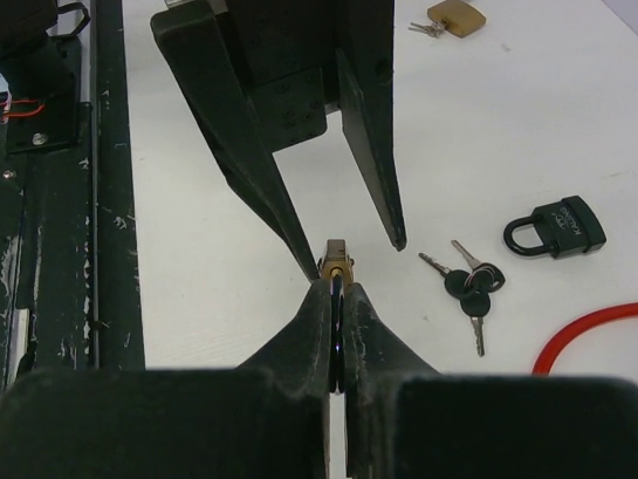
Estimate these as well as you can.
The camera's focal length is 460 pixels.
* **closest to lens, the point at (215, 166) or the point at (592, 53):** The point at (215, 166).
* **the point at (354, 360) depth estimate:** 0.085 m.
* **Euclidean the point at (158, 90)–the point at (125, 145):** 0.087 m.
* **the point at (158, 90) camera depth:** 0.557 m.
* **nearest pick (the point at (397, 39), the point at (125, 145)):** The point at (125, 145).
* **the point at (84, 19) range from camera:** 0.588 m.
